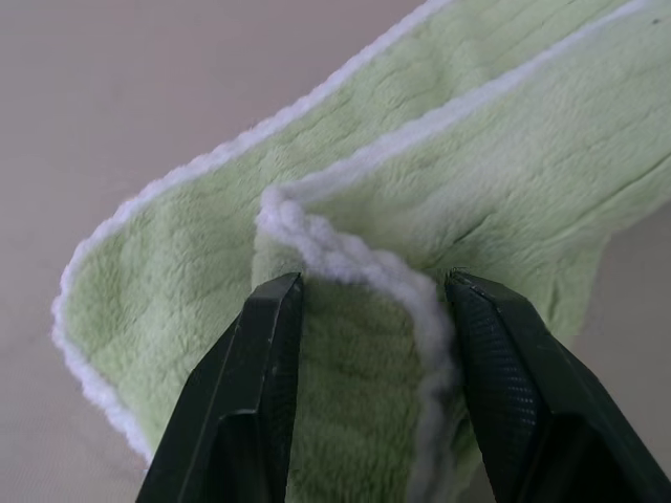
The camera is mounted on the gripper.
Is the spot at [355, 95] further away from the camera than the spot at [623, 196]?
yes

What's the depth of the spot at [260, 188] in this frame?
Looks like 4.6 in.

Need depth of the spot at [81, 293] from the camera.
4.0 in.

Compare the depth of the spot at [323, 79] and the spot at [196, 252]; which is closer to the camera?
The spot at [196, 252] sits closer.

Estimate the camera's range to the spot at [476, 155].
About 4.6 in.

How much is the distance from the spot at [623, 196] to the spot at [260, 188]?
It comes to 3.7 in.

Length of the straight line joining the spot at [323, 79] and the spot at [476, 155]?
I get 2.2 in.

